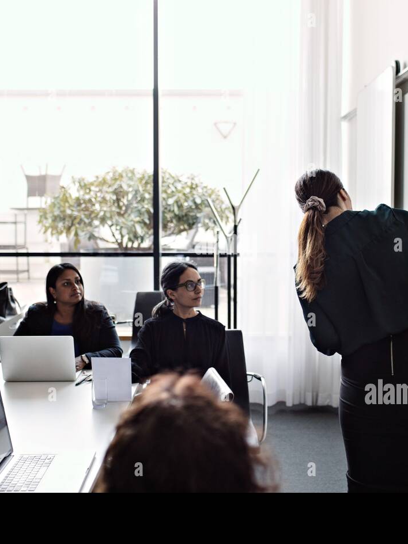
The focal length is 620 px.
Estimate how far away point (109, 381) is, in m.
2.523
